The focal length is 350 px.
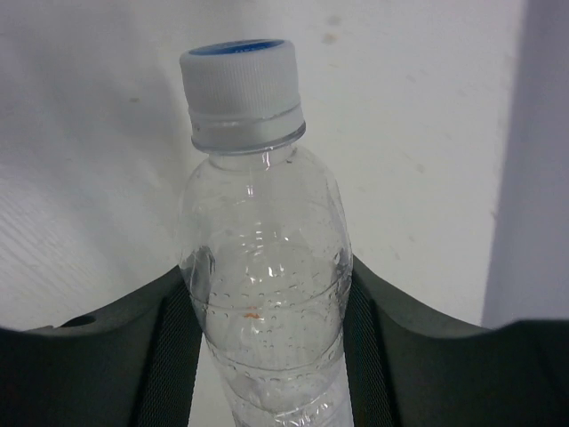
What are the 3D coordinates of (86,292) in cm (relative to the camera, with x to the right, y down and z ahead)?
(-11.7, 4.4, 19.7)

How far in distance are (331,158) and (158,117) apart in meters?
0.124

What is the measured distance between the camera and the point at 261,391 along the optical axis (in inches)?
4.52

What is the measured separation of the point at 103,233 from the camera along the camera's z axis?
0.616 ft

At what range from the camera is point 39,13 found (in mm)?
137

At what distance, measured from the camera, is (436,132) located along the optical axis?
1.004 ft

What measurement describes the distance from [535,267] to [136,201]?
62.1 centimetres

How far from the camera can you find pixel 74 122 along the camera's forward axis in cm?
15.9

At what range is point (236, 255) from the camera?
0.349 feet

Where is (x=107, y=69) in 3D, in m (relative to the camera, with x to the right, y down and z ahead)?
(-0.084, -0.067, 0.157)

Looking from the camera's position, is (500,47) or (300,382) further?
(500,47)

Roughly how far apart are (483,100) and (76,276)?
35.7 cm

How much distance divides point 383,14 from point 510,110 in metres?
0.215

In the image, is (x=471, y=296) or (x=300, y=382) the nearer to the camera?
(x=300, y=382)

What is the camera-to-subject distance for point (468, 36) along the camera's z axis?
0.275 m

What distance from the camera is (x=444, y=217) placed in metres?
0.377

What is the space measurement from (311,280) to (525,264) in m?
0.610

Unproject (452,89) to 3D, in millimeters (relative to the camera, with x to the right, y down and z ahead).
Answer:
(137, -108, 292)

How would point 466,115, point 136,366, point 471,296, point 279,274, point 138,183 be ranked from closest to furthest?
point 136,366 < point 279,274 < point 138,183 < point 466,115 < point 471,296

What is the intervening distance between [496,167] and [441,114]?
14.3cm

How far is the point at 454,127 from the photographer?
31.8 cm

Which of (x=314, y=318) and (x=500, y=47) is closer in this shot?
(x=314, y=318)

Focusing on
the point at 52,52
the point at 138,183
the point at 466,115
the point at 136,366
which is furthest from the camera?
the point at 466,115
